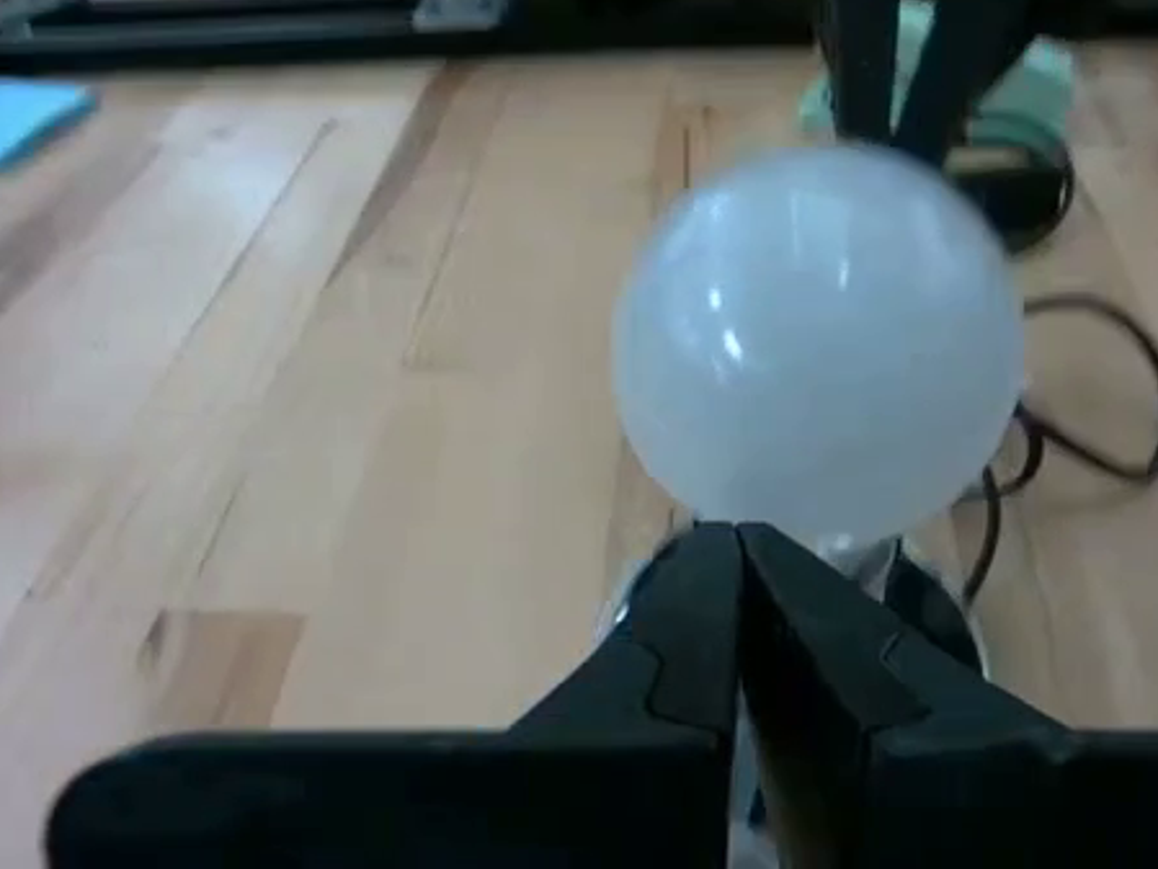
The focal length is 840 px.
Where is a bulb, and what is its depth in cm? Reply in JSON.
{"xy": [821, 351], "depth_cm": 11.7}
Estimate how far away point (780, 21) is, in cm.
45.4
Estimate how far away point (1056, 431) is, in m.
0.261
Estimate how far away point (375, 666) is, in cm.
22.9
